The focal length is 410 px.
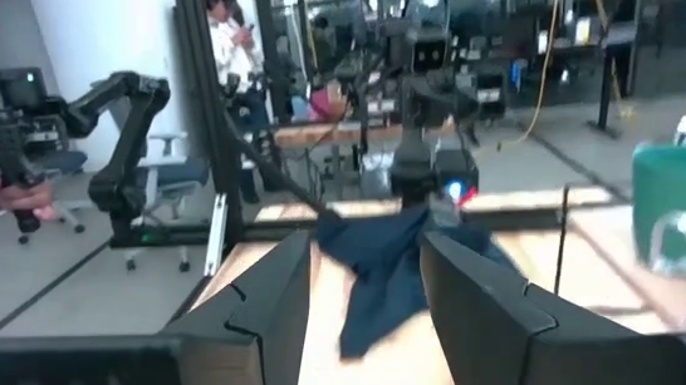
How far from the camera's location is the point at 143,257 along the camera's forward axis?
2516 mm

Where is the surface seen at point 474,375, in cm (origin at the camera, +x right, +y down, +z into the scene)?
(2.5, 3.5, 8.0)

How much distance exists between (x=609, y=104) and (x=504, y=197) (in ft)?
14.37

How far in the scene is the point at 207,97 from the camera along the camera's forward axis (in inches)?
27.99

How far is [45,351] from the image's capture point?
0.03 metres

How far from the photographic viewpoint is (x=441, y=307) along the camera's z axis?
0.310ft

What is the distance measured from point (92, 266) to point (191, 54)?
2300 millimetres

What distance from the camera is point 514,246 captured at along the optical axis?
70.7 centimetres

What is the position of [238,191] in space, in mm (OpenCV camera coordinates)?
(-203, -3, 790)

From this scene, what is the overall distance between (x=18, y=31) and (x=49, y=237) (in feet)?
5.74

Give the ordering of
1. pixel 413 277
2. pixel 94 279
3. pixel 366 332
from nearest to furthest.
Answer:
1. pixel 366 332
2. pixel 413 277
3. pixel 94 279

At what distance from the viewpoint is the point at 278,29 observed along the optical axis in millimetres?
3242

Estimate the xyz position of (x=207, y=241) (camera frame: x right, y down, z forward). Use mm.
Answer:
(-271, 98, 819)

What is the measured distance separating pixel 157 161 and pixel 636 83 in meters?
4.45

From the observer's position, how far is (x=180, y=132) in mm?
2867

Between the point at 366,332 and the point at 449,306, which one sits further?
the point at 366,332

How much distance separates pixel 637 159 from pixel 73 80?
162.34 inches

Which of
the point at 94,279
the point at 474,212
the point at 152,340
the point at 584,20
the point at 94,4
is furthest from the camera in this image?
the point at 584,20

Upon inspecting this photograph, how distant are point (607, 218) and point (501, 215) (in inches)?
12.72

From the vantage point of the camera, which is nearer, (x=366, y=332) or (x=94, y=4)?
(x=366, y=332)

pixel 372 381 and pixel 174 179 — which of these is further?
pixel 174 179

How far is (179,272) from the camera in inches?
91.02

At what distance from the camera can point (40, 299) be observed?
7.138ft
